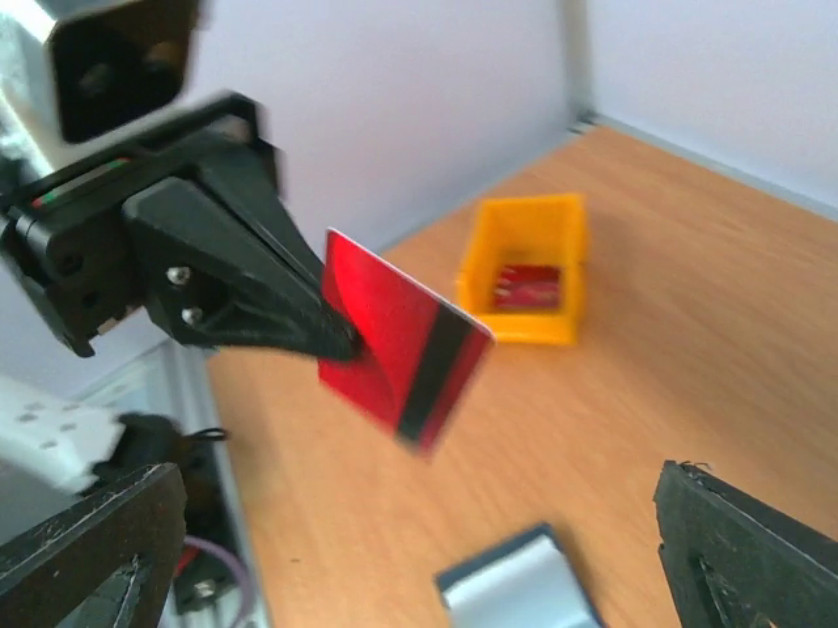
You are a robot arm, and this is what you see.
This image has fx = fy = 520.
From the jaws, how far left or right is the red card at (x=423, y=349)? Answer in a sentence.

The left/right displacement of the red card at (x=423, y=349) relative to the tool tip is 0.001 metres right.

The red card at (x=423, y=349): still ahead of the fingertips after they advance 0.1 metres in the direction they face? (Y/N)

N

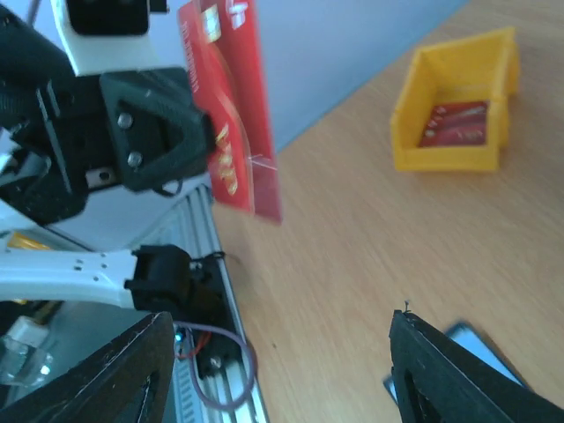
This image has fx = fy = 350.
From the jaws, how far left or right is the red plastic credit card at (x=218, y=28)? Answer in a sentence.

The left/right displacement of the red plastic credit card at (x=218, y=28) relative to the tool tip is 0.023 metres left.

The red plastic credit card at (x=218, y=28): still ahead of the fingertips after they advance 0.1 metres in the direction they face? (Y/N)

N

